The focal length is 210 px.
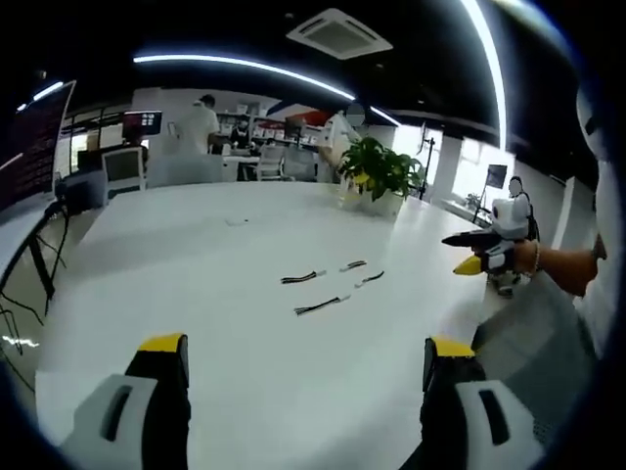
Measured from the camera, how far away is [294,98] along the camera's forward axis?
478.0cm

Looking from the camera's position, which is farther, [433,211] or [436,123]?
[436,123]

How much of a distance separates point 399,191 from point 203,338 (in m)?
0.835

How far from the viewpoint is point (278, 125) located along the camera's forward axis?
5.227 meters

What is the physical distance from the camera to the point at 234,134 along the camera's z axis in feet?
12.407

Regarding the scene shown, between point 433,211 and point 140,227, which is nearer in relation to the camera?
point 140,227

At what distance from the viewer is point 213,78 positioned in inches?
133.97

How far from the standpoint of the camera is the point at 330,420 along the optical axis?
0.144 metres

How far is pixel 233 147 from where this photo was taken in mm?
3827

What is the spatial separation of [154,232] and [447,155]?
19.219 feet

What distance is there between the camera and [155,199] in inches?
25.33

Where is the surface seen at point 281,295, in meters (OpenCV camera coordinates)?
(-0.046, 0.080, 0.312)

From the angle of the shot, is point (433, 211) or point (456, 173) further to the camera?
point (456, 173)

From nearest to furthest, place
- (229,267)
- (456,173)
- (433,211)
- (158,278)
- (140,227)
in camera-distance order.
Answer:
(158,278) < (229,267) < (140,227) < (433,211) < (456,173)

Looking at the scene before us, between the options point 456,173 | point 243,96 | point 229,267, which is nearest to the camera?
point 229,267

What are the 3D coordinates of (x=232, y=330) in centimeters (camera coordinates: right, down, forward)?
(-9.8, 10.9, 23.0)

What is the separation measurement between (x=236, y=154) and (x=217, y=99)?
2.049m

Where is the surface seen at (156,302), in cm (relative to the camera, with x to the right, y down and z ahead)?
(-22.5, 8.6, 23.2)

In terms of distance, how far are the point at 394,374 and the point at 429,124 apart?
619.9 centimetres

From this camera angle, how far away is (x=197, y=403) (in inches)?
5.11

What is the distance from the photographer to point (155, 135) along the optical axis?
225.1cm

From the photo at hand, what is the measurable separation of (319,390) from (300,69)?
4.908 meters

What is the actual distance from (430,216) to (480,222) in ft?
7.074
